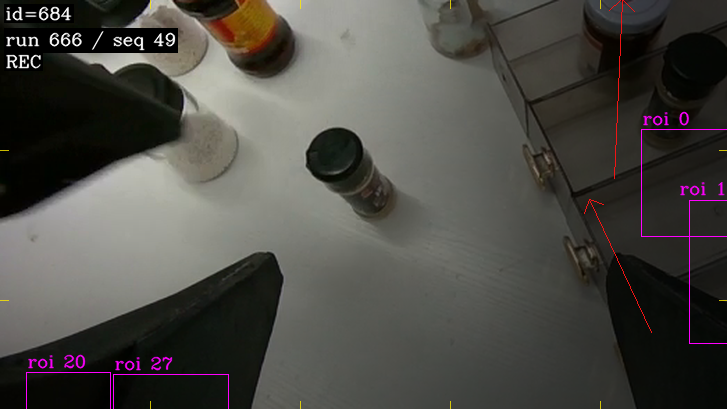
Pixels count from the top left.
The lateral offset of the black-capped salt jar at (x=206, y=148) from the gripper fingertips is 20.5 centimetres to the left.
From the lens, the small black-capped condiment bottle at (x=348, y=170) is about 36.9 centimetres away.
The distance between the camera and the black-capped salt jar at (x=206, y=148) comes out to 47.6 centimetres.
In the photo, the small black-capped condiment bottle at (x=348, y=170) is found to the left of the gripper.
